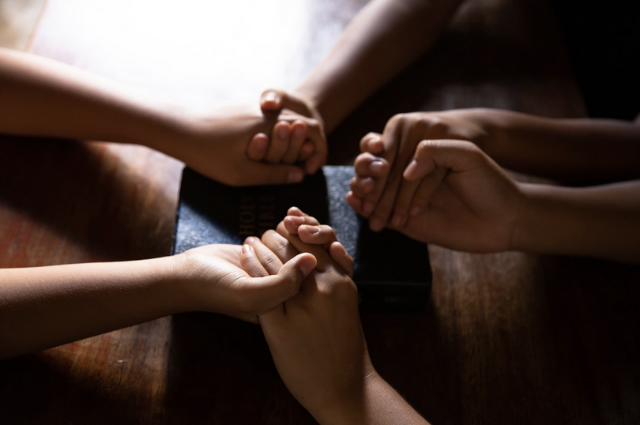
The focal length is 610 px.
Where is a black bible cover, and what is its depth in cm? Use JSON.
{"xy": [319, 199], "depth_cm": 49.8}
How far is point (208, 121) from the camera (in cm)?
52.2
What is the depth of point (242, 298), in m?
0.417
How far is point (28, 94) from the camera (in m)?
0.510
